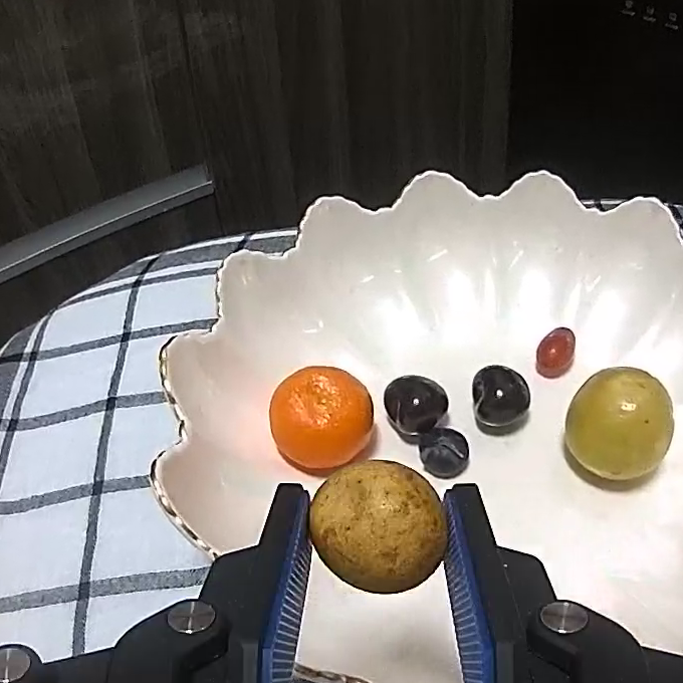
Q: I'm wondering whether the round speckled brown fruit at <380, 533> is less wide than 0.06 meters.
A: yes
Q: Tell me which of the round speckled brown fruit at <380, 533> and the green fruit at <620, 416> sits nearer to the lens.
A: round speckled brown fruit
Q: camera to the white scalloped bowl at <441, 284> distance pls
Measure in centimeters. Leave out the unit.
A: 33
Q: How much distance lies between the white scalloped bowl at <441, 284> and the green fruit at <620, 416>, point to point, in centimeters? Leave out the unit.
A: 13
